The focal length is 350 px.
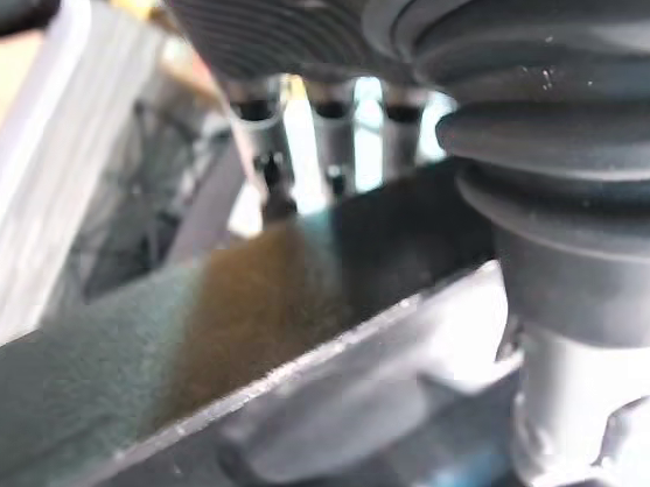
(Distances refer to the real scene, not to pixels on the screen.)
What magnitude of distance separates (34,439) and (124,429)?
0.025 meters

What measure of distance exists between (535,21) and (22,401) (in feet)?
0.497

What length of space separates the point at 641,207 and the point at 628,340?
4.3 cm

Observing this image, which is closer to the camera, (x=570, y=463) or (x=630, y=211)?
(x=630, y=211)

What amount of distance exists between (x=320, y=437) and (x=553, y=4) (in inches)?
7.34

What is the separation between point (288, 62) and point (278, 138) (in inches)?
2.01

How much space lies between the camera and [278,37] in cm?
9.1

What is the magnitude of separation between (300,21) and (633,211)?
0.080 meters

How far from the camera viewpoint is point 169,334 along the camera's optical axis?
110 mm

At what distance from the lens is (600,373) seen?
97 mm

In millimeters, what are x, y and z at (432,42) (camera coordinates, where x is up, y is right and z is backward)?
(37, 20, -66)

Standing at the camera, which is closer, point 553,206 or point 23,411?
point 553,206

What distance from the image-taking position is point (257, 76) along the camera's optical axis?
0.107 meters

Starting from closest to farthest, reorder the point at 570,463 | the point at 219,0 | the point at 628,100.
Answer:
the point at 628,100
the point at 219,0
the point at 570,463

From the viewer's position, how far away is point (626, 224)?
2.39 inches

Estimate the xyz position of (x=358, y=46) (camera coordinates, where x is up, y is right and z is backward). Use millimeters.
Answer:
(48, 8, -89)

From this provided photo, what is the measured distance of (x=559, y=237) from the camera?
0.064 metres

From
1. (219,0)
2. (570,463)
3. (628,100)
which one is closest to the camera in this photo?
(628,100)

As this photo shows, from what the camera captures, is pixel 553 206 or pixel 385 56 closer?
pixel 553 206

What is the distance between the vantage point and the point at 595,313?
8.4 centimetres

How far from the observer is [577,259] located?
79 millimetres

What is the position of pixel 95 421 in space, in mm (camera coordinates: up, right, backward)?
(-49, -63, -100)

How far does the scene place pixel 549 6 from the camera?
53 millimetres
